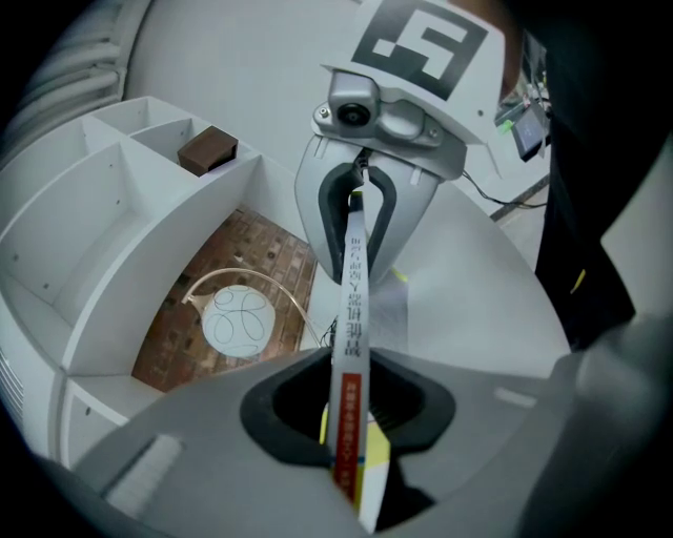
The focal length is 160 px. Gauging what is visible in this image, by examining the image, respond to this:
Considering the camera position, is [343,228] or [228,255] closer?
[343,228]

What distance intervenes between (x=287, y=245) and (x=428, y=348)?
692mm

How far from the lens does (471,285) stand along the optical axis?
9.94 inches

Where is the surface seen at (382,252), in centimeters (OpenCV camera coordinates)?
(3.0, -1.1, 11.3)

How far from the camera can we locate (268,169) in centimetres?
49.7

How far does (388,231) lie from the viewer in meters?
0.107

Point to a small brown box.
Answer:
(207, 151)

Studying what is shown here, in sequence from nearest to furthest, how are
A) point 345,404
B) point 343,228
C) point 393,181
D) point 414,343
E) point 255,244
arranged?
point 345,404, point 393,181, point 343,228, point 414,343, point 255,244

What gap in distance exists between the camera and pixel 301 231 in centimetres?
71.1

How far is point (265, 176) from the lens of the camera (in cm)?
51.5

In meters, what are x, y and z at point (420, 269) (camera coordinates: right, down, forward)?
(0.197, 0.004, 0.367)

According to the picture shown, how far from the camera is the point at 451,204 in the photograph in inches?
14.50

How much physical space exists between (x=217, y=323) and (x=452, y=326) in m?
0.398

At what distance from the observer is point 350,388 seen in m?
0.064

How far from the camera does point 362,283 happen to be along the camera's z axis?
9.0cm

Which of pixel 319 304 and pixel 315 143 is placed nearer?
pixel 315 143

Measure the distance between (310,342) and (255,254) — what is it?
40.7cm

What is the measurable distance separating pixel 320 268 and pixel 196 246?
47.7cm
